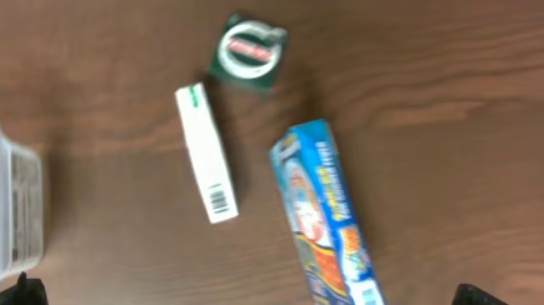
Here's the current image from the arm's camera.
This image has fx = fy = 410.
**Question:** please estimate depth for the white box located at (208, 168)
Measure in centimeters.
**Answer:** About 34.8 centimeters.

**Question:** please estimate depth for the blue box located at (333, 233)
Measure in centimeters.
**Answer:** About 29.3 centimeters.

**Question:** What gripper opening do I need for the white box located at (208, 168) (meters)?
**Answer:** Around 0.030 meters, I'd say.

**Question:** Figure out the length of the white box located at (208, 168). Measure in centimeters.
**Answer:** I'd guess 12.1 centimeters.

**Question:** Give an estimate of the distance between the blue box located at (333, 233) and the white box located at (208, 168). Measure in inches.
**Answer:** Approximately 4.7 inches.

